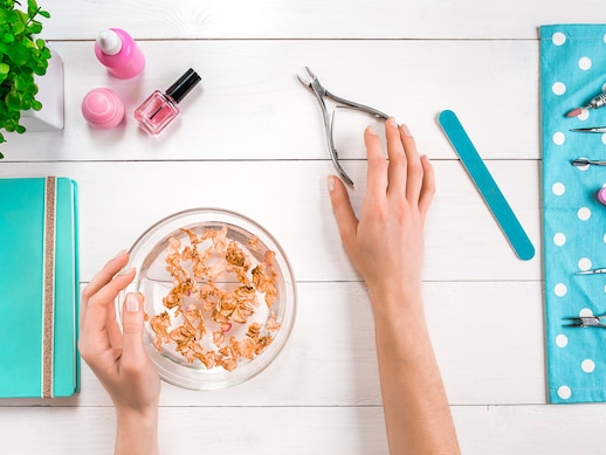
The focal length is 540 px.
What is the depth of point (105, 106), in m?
0.683
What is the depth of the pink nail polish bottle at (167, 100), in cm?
70.0
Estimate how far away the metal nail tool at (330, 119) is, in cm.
71.8
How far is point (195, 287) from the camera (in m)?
0.684
